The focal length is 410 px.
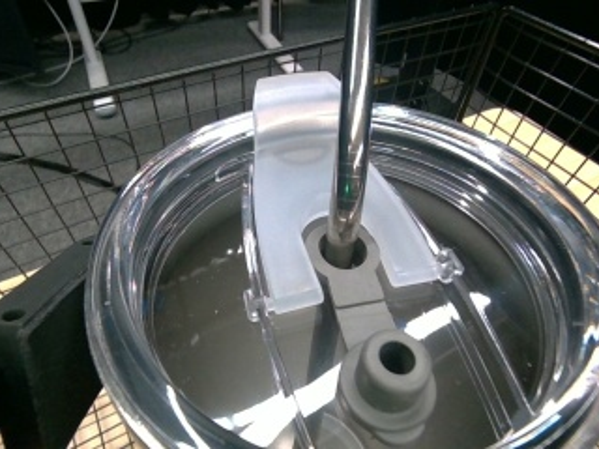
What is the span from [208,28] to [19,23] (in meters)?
0.839

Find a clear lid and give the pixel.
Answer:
(180, 309)

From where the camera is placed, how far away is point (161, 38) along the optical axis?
1.803m

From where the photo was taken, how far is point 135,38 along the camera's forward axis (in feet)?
5.871

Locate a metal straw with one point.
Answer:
(356, 113)

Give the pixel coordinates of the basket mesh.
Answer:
(38, 188)

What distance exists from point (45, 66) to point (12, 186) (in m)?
0.695

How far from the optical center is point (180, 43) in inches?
70.06

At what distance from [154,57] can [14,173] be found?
77.8 cm

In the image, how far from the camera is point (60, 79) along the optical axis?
1.543 meters

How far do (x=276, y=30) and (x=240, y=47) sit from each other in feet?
0.719

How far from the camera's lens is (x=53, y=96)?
1.474 m

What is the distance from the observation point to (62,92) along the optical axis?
148.8 centimetres

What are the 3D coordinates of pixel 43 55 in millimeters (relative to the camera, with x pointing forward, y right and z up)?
(1649, -1054, 699)

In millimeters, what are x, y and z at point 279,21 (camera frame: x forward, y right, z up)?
(1879, -92, 942)

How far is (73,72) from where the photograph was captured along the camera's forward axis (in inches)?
62.38

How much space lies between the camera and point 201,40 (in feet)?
5.958

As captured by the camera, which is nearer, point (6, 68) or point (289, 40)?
point (6, 68)
